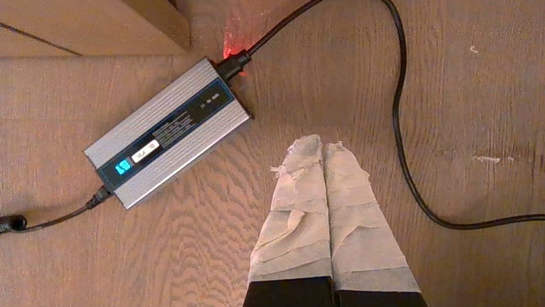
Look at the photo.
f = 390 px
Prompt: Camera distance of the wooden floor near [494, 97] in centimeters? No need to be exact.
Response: The camera is 54 cm from the wooden floor near [494, 97].

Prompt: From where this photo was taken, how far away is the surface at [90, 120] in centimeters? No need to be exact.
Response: 57 cm or so.

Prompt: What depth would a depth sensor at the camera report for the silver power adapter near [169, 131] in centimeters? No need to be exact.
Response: About 51 cm.

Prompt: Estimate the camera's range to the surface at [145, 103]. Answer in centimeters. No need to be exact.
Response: 52 cm.

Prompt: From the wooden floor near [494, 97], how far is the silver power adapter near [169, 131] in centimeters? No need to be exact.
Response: Approximately 46 cm.

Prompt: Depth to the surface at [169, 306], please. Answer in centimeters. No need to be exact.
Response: 58 cm from the camera.

